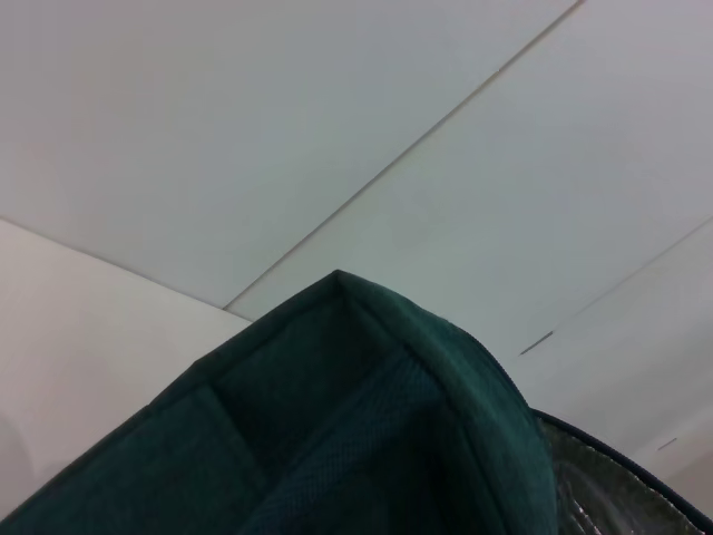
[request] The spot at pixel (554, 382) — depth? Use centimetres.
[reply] 84.6 centimetres
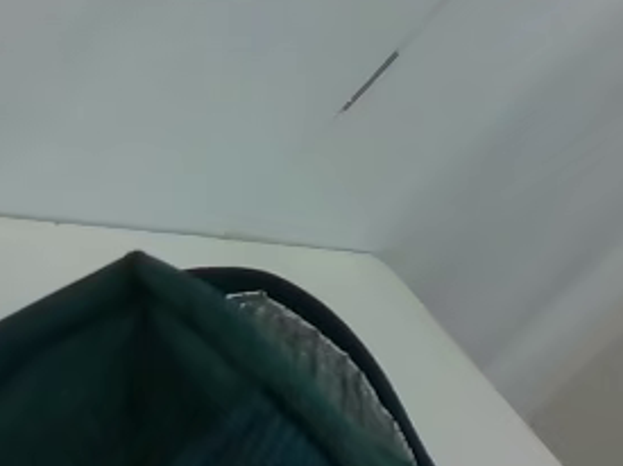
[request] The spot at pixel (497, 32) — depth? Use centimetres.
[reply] 78.5 centimetres
